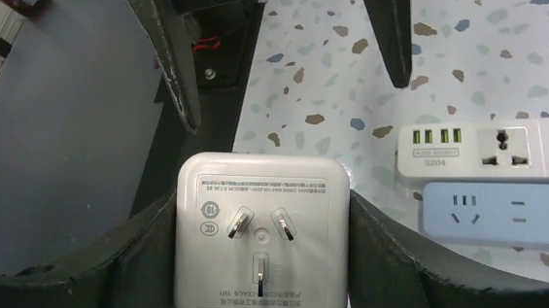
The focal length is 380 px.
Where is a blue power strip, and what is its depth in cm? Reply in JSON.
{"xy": [527, 215], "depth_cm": 27.1}
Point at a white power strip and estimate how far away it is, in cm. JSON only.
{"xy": [523, 151], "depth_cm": 28.6}
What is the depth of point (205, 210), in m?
0.120
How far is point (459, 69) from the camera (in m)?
0.366
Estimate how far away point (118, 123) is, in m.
0.508
